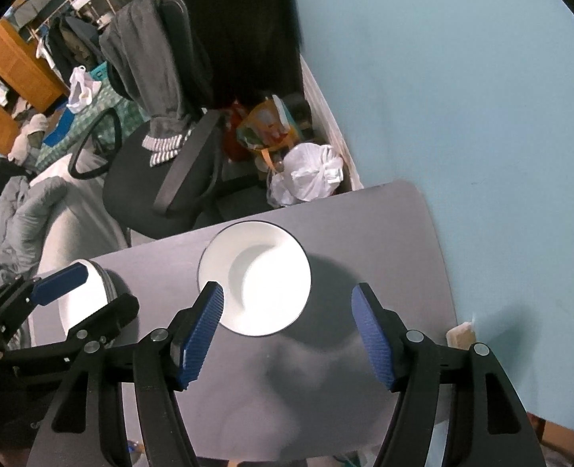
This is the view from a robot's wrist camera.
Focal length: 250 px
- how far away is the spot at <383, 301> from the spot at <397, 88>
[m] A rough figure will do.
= 0.30
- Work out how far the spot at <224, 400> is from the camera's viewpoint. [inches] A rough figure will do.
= 11
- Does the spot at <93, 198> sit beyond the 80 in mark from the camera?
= no
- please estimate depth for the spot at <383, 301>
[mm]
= 291
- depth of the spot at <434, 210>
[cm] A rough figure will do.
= 30
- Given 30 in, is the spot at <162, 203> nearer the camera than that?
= yes
